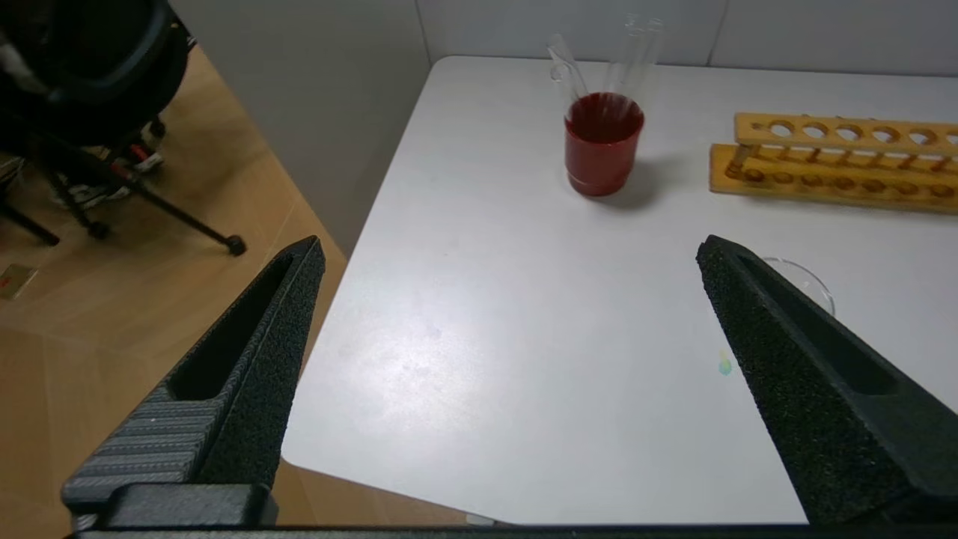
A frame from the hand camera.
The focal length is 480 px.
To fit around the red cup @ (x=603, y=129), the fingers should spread 7.2 cm.
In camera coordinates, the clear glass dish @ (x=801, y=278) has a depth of 48.2 cm.
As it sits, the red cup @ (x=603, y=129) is 9.1 cm tall.
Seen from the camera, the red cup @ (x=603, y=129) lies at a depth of 54.4 cm.
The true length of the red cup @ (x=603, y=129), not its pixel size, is 11.1 cm.
